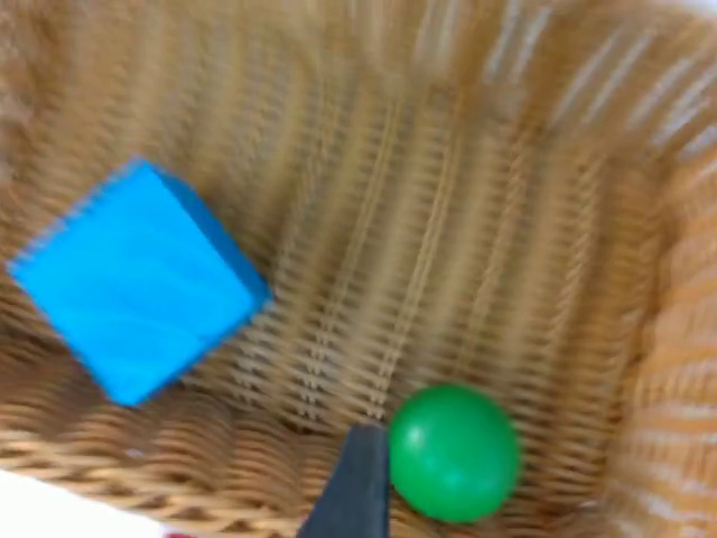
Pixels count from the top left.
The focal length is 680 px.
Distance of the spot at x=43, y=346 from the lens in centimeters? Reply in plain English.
I'd say 25.4 cm.

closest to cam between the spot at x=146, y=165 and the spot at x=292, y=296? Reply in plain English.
The spot at x=146, y=165 is closer to the camera.

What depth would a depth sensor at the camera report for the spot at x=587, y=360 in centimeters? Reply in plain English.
About 25.6 cm.

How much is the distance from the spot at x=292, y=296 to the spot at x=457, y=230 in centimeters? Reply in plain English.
That's roughly 6.6 cm.

